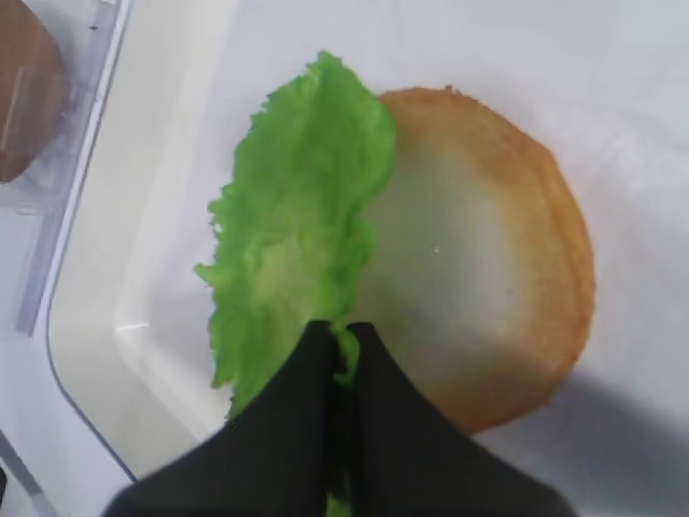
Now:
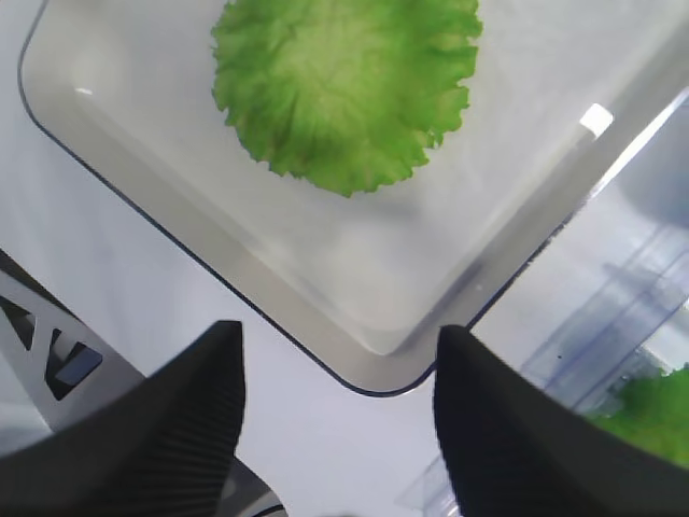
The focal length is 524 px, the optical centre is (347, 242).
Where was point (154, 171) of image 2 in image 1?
[196, 434]
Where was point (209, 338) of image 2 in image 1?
on the gripper
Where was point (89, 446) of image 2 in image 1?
on the gripper
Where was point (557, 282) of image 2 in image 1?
out of view
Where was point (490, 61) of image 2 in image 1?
[670, 238]
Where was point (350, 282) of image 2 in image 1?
out of view
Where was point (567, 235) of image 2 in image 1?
out of view
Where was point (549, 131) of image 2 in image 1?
out of view
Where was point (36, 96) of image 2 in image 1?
[65, 355]
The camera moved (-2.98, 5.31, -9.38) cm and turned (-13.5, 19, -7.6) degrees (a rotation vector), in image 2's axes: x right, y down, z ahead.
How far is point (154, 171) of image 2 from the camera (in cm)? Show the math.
Same point in image 1: (196, 434)
Lens distortion: small
Without the rotation = (196, 434) rotated by (13.5, -19, 7.6) degrees = (-25, 287)
Parallax in x = -25 - 154 = -179 px
Pixels from centre = -25 - 347 = -372 px
Depth = (focal length · move right - pixels from centre · move ahead) / parallax = (524 · (-2.98) - (-372) · (-9.38)) / (-179) = (-1561.52 - 3489.36) / (-179) = -5050.88 / (-179) = 28.2 cm
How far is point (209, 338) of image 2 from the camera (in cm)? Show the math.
Same point in image 1: it moves with the camera, so can't triangulate
Estimated depth ≈ 10.5 cm
